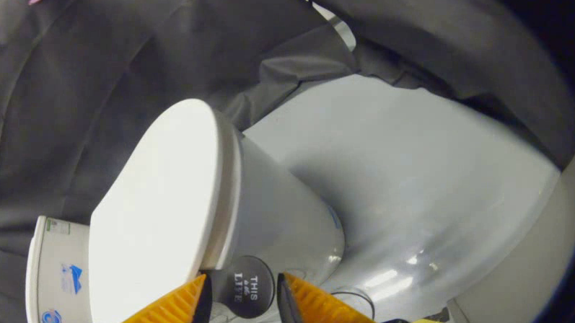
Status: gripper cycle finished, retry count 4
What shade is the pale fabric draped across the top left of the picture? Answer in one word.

Black

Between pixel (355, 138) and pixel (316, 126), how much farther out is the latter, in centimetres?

7.8 cm.

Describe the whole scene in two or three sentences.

Orange gripper fingers reach in from the bottom edge around a dark round piece with white lettering. Next to it is a large white container with a flat, rounded top, and another white item with blue markings sits at the lower left. Black fabric fills much of the upper part, and a smooth, shiny grey-white surface lies to the right.

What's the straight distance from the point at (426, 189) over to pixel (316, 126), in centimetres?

32.0 cm.

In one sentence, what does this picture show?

A gripper with orange fingers is holding or reaching for a small dark round object beside a white container, with black fabric behind.

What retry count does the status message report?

The status message reports a retry count of 4.

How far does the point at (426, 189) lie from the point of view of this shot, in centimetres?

33.3 cm.

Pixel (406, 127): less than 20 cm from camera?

No.

